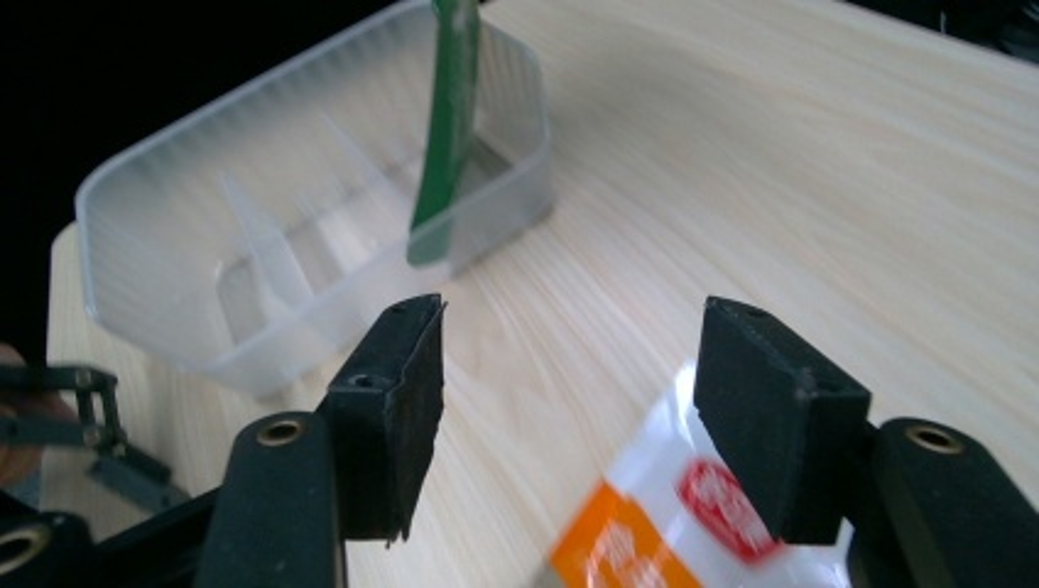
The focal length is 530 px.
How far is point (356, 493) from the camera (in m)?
0.071
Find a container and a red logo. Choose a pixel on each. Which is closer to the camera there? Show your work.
Container: pixel (243, 214), depth ~ 33.5 cm
Red logo: pixel (709, 488), depth ~ 18.9 cm
Comparison: 18.9 < 33.5
Answer: red logo
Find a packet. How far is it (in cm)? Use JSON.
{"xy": [665, 530], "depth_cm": 18.5}
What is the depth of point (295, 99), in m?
0.331
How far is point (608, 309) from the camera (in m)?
0.277
